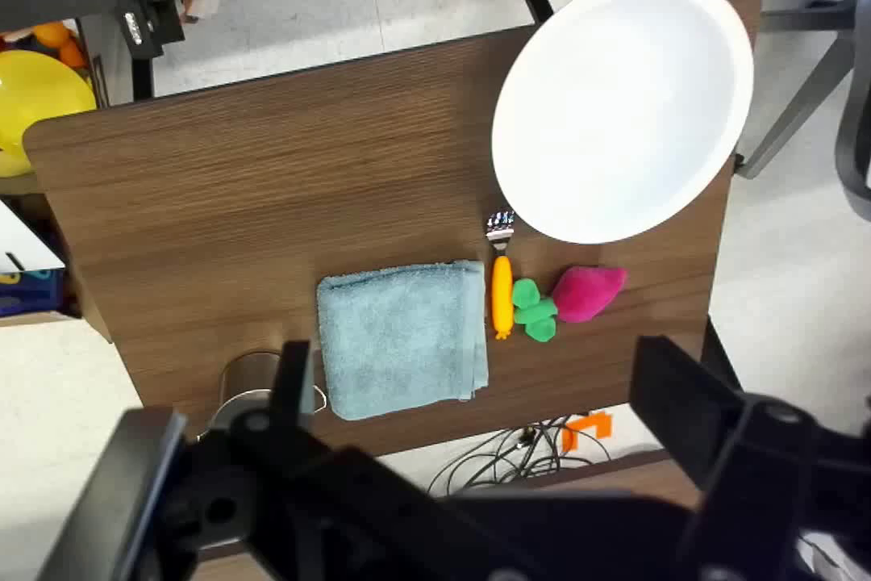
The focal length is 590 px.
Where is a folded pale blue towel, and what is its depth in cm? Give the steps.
Position in the image: (401, 339)
Edges: (321, 350), (485, 330)
Size in the image = sqrt((485 - 321)^2 + (350 - 330)^2) = 165 px
True size ≈ 17.1 cm
Distance = focal length * true size / size in the image = 590 * 17.1 / 165 = 61.1 cm
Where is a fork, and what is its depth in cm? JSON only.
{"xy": [502, 294], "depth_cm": 60.0}
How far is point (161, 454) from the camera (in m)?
0.101
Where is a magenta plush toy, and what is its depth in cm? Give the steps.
Position in the image: (589, 292)
Edges: (552, 294), (618, 294)
Size in the image = 618 - 552 = 66 px
True size ≈ 6.2 cm
Distance = focal length * true size / size in the image = 590 * 6.2 / 66 = 55.4 cm
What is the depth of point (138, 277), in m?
0.550
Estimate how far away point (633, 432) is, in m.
1.716
